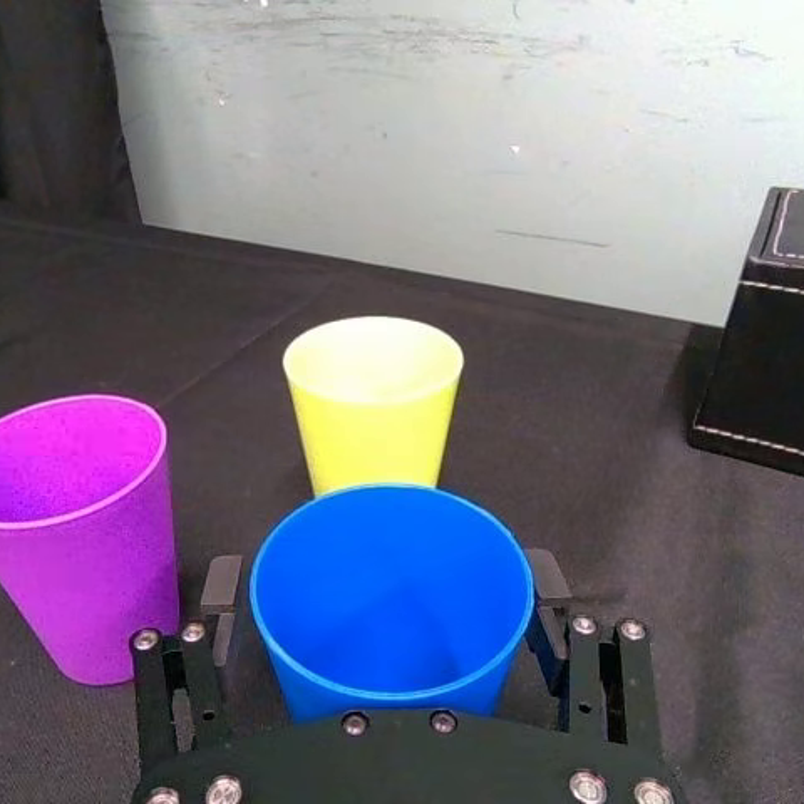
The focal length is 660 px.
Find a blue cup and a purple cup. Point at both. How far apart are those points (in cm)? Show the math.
Blue cup: at (394, 590), depth ≈ 19.3 cm
Purple cup: at (56, 489), depth ≈ 22.6 cm
Gap across the image ≈ 11.6 cm
Depth gap = 22.6 − 19.3 = 3.3 cm
Total distance = √(gap across the image² + depth gap²) = √(11.6² + 3.3²) = 12.1 cm
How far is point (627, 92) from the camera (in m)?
0.607
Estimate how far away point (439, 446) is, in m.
0.246
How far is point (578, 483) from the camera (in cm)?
30.0
